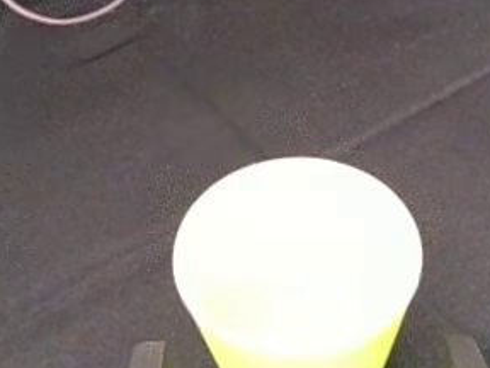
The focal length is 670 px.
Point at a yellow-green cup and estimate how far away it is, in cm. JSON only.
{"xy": [298, 254], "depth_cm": 19.1}
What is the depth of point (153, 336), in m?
0.250
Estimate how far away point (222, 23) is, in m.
0.398
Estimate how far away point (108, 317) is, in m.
0.257
